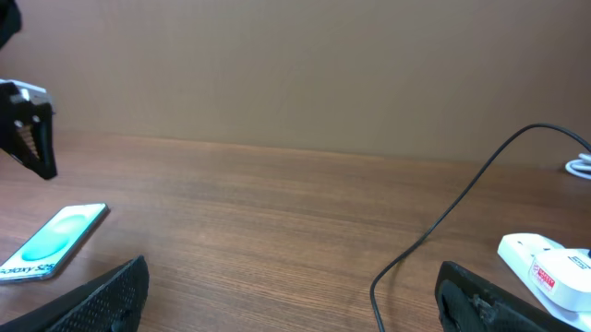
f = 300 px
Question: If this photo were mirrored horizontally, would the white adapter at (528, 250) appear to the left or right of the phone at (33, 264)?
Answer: left

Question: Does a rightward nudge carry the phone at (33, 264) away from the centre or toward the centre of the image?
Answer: toward the centre

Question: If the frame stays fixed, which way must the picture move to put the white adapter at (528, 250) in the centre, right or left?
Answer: left

